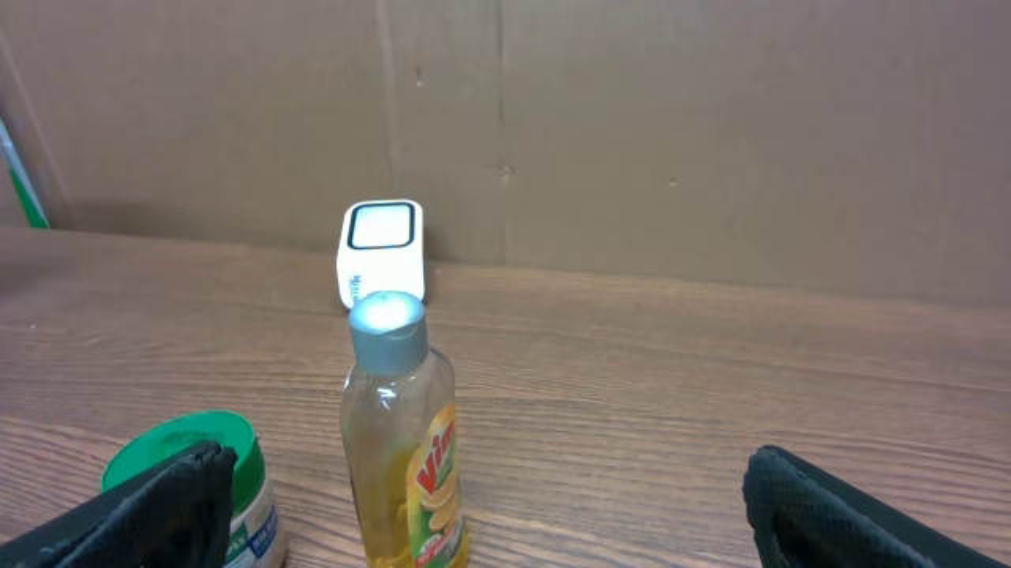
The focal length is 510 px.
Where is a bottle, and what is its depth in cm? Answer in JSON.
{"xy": [398, 407], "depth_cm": 21.1}
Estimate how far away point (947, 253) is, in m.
0.52
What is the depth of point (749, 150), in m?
0.53
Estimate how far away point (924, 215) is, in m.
0.51
